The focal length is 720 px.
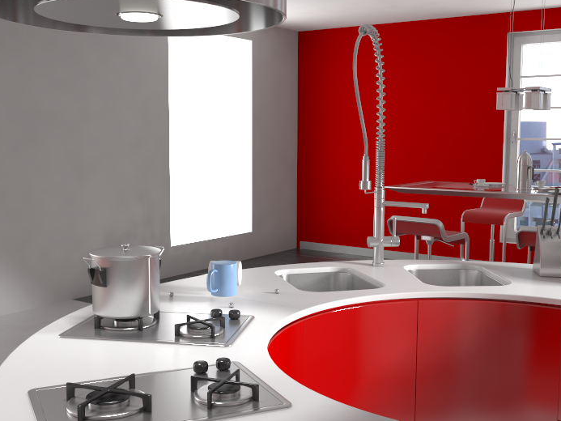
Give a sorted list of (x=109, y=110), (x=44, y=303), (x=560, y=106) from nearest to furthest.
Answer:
(x=44, y=303), (x=109, y=110), (x=560, y=106)

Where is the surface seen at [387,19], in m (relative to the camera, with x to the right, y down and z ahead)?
(1.13, -2.02, 7.62)

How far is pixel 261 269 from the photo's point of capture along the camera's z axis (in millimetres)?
2758

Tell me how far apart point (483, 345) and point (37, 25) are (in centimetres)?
168

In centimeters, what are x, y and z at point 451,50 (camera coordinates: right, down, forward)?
(178, -166, 747)

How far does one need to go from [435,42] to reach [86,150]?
3816mm

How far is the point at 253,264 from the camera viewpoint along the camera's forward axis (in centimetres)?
770

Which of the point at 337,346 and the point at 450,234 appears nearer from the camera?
the point at 337,346

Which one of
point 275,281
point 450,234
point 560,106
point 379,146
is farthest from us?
point 560,106

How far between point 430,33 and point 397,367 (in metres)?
5.85

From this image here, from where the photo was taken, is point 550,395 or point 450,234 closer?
point 550,395

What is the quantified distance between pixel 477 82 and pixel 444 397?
216 inches

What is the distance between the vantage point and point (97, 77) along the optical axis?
6.11 metres

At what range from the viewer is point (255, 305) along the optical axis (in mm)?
2175

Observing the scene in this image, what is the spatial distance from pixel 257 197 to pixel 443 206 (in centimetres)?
204

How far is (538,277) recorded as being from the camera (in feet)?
8.61

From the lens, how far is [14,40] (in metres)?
5.44

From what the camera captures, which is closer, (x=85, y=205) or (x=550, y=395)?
(x=550, y=395)

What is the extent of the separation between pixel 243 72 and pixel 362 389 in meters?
6.01

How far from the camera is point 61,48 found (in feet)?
19.0

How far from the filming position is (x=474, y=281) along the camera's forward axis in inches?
113

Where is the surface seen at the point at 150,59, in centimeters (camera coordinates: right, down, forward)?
(-120, -139, 659)

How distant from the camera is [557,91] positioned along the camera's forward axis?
7.02m
